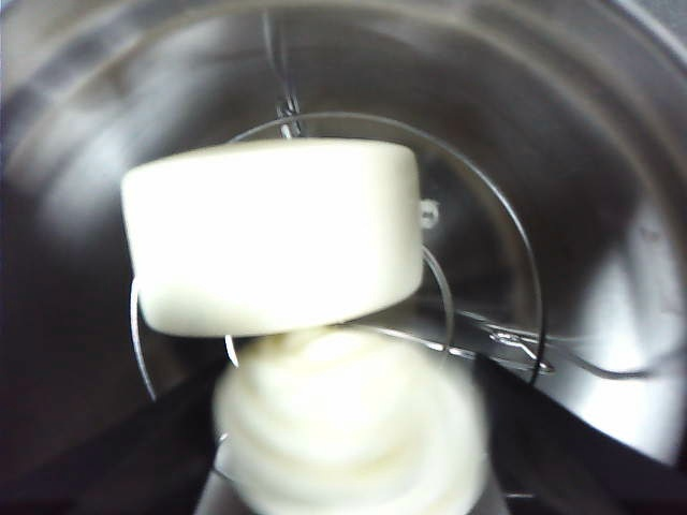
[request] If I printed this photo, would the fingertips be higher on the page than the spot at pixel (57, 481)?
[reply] yes
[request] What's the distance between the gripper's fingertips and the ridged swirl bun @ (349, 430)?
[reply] 25 mm
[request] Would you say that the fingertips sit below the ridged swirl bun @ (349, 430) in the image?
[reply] no
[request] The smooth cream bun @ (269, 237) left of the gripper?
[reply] yes
